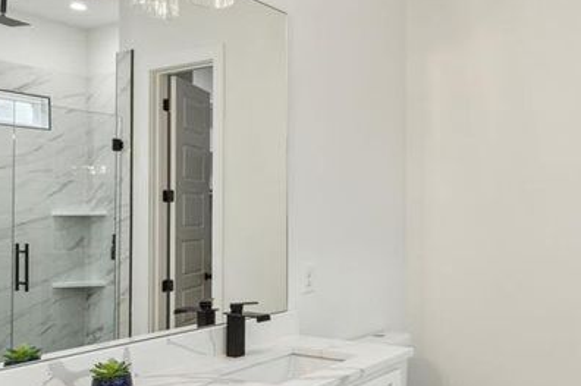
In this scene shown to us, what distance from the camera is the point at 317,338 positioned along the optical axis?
2597mm

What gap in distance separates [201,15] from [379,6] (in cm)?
124

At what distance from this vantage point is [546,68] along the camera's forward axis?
2874 millimetres

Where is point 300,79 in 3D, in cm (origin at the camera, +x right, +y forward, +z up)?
(6, 271, 46)

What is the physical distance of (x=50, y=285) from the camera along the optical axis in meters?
1.85

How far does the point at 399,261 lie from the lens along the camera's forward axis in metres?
3.28

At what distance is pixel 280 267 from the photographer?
2537 mm

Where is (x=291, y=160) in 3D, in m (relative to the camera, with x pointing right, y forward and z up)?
(0.02, 2.64, 0.13)

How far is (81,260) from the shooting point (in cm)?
192

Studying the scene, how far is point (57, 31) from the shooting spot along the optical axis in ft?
6.21

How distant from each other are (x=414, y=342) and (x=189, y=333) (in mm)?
1534

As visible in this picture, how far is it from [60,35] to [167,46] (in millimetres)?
342

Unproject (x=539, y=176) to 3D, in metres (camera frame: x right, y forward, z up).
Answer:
(1.19, 2.88, 0.08)

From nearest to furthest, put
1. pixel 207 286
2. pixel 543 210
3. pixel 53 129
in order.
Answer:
pixel 53 129
pixel 207 286
pixel 543 210

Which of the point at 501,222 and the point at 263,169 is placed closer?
the point at 263,169

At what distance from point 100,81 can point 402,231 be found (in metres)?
1.82

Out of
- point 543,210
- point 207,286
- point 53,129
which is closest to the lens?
point 53,129

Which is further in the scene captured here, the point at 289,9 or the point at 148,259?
the point at 289,9

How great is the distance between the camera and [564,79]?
281 cm

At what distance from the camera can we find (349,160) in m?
2.95

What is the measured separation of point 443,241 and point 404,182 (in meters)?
0.38

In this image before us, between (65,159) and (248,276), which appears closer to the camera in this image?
(65,159)

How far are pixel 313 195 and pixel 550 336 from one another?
1312 mm
